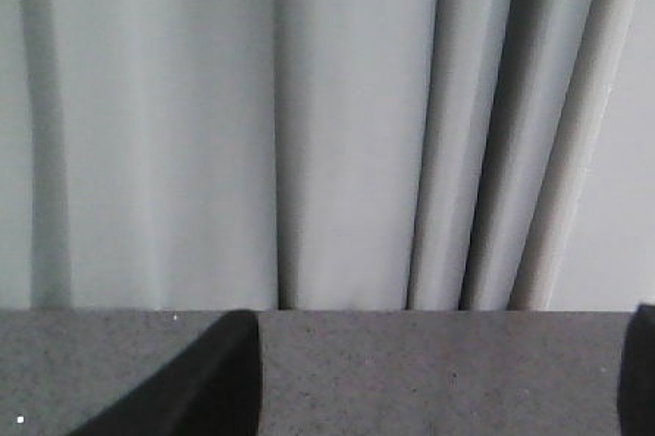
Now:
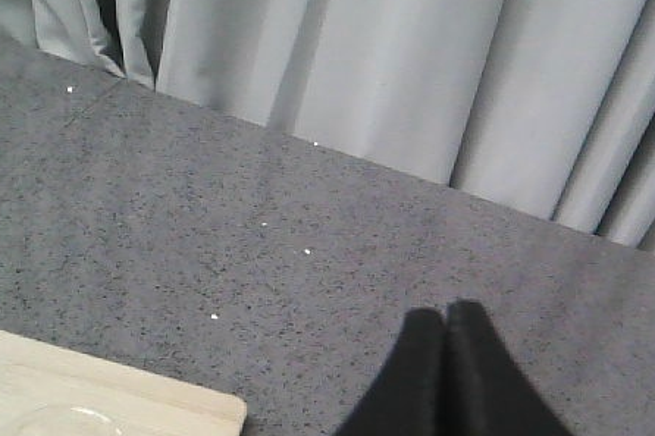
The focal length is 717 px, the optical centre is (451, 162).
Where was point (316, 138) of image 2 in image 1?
[99, 301]
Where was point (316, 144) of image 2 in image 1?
[98, 310]
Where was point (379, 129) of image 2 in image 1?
[171, 272]
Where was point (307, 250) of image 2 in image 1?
out of view
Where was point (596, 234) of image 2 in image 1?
[460, 308]
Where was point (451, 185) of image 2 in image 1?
[281, 306]
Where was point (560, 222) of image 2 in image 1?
[416, 308]
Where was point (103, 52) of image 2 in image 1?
out of view
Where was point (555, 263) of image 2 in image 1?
[417, 368]
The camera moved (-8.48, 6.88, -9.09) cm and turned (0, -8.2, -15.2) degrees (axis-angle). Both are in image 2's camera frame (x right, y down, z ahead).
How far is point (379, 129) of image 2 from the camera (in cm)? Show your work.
Match in image 1: (171, 272)
Lens distortion: small
With the camera's turn undone = (171, 272) rotated by (0, 8.2, 15.2) degrees = (265, 206)
Shift in x = 265 - 379 = -114 px
Pixels from centre = 265 - 451 = -186 px
Depth = (focal length · move right - pixels from centre · move ahead) / shift = (717 · (-8.48) - (-186) · (-9.09)) / (-114) = (-6080.16 - 1690.74) / (-114) = -7770.9 / (-114) = 68.2 cm
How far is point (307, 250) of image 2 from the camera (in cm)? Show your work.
Match in image 1: out of view, so can't triangulate
Estimated depth ≈ 55.7 cm
